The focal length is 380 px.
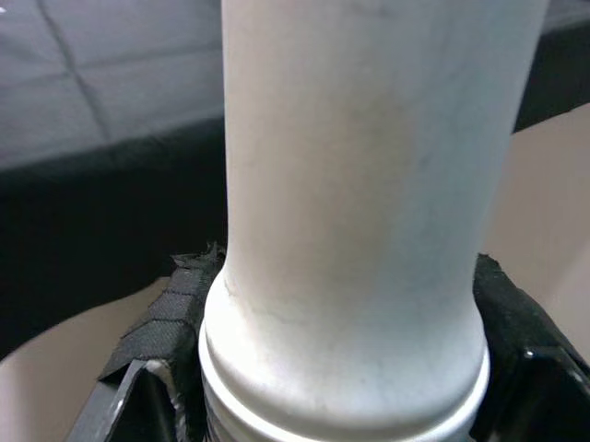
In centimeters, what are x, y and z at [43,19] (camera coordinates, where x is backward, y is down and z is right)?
(-25.7, -14.0, -17.5)

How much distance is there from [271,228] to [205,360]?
1.03 inches

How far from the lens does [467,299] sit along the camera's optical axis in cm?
6.0

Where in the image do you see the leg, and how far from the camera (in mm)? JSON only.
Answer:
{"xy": [351, 230], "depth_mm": 51}

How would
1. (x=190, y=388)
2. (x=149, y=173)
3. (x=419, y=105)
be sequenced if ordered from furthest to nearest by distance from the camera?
(x=149, y=173) → (x=190, y=388) → (x=419, y=105)

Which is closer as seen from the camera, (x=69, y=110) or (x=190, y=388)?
(x=190, y=388)

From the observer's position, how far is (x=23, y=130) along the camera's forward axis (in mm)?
184

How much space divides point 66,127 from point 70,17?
0.428ft

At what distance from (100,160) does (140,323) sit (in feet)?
0.469

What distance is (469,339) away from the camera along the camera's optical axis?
61mm

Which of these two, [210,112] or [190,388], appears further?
[210,112]

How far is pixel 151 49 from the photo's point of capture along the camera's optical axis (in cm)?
24.6

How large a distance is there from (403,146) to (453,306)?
0.088ft

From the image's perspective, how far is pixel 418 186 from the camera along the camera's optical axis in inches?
1.94

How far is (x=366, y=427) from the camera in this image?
53mm

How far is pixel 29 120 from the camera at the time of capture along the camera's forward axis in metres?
0.189

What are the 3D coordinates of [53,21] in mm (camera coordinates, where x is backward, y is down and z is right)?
(-257, -139, -168)

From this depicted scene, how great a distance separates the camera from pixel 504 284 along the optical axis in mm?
71
